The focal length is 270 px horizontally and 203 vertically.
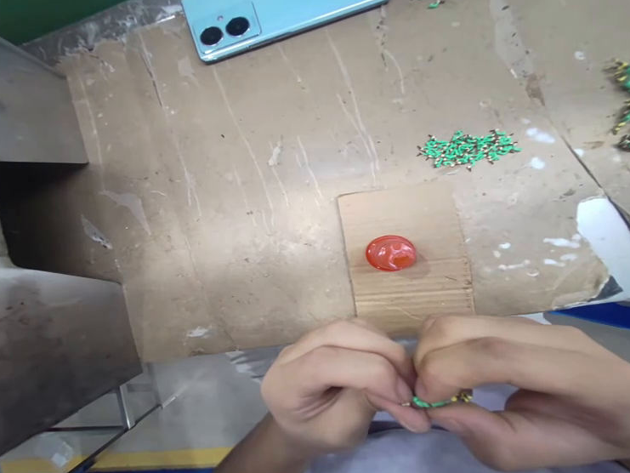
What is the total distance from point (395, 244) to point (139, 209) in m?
0.240

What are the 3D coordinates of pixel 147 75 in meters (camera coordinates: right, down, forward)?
(-0.153, -0.194, 0.256)

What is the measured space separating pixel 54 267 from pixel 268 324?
0.252 meters

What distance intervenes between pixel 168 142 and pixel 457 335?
296 millimetres

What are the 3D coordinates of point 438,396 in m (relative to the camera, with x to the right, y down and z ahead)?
(0.048, 0.082, 0.097)

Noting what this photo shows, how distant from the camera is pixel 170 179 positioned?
253mm

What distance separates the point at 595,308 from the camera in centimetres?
72.1

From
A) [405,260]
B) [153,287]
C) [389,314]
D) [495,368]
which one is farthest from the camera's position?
[153,287]

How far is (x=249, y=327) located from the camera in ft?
0.767

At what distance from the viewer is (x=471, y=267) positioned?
0.682 feet

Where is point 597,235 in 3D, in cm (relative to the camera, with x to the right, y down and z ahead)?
(20.7, -0.1, 19.8)

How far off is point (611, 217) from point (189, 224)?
336 millimetres

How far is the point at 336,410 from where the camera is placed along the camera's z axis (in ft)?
0.404

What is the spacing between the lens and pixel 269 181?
0.239 metres

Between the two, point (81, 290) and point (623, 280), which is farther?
point (81, 290)

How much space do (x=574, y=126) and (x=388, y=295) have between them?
0.691 feet

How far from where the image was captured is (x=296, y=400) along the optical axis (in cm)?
11.5

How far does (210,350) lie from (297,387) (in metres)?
0.167

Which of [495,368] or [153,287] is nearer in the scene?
[495,368]

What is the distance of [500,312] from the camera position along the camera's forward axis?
8.02 inches

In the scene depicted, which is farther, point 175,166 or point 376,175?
point 175,166

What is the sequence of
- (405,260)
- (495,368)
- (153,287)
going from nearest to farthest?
(495,368) → (405,260) → (153,287)

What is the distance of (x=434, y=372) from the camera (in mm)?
98
